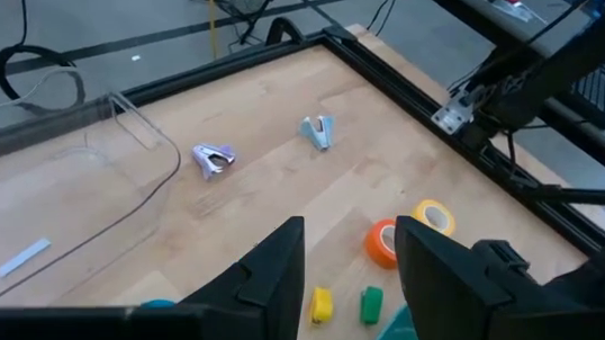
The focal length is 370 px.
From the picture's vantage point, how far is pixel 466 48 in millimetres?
3163

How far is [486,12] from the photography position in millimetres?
867

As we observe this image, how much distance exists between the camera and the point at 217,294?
0.063 m

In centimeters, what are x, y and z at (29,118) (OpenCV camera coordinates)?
(-30.3, -5.7, 41.1)

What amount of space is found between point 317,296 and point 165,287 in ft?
0.512

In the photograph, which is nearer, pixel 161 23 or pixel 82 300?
pixel 82 300

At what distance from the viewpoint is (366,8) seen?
3.135 m

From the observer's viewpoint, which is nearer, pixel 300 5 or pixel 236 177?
pixel 236 177

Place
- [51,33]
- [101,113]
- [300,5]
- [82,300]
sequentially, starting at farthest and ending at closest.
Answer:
[300,5]
[51,33]
[101,113]
[82,300]

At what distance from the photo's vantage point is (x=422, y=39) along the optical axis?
2.991 metres

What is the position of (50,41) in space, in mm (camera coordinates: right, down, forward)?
(-1235, -630, 1798)

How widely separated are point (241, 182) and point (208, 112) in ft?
0.434

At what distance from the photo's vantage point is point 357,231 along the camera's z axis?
1.611 ft

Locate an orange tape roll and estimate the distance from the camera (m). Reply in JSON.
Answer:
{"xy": [382, 242], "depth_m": 0.463}

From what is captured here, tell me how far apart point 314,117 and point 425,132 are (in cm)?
23.3

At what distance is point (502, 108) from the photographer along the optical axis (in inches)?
23.76

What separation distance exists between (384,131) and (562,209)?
362 mm

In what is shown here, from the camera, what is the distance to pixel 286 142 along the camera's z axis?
0.554m
